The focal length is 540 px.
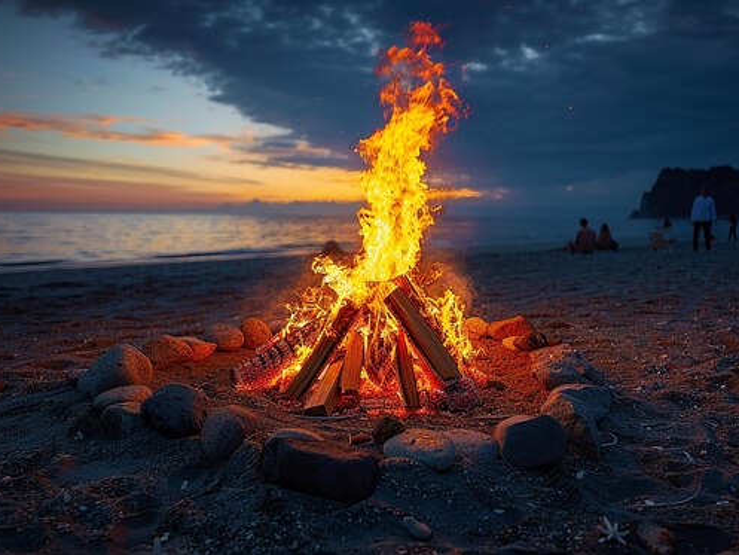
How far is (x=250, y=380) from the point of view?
6.16 metres

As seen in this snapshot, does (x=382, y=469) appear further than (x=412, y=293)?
No

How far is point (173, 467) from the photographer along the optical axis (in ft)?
13.6

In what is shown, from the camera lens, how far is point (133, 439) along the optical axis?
15.0 feet

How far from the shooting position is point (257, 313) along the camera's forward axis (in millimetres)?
11533

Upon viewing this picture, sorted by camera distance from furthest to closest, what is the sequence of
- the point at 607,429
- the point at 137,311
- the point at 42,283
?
the point at 42,283, the point at 137,311, the point at 607,429

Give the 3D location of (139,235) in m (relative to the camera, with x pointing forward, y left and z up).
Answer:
(44.39, 18.95, 3.43)

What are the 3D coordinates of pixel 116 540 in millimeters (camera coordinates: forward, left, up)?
(3271, 1531, -1595)

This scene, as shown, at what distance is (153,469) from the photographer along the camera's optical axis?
13.6 ft

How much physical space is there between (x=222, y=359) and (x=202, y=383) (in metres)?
0.94

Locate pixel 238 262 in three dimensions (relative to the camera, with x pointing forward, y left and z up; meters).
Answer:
(24.20, 5.87, 0.67)

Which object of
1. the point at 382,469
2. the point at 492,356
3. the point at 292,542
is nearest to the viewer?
the point at 292,542

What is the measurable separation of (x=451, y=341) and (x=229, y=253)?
25.5 meters

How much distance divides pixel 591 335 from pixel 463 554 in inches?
236

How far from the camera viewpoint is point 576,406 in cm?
454

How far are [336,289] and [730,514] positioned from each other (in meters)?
4.12

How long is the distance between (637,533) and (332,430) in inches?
97.4

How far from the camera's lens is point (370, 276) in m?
6.41

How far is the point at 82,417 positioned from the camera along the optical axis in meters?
4.92

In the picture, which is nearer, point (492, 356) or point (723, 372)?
point (723, 372)

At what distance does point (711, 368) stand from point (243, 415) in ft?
17.5

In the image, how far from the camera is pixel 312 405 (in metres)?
5.15
